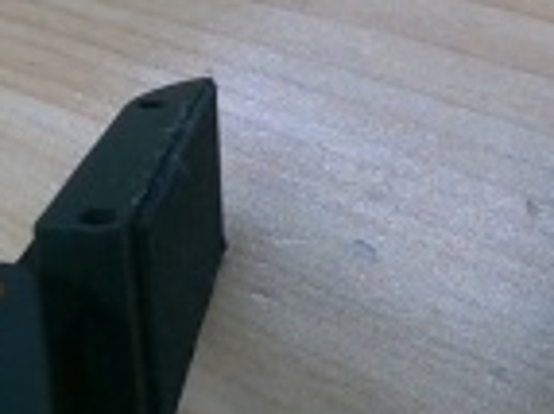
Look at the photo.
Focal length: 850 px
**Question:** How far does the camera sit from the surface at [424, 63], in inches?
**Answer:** 4.7 inches

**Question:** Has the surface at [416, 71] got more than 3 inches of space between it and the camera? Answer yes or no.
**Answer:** yes

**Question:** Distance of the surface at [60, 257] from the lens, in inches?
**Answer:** 2.7 inches

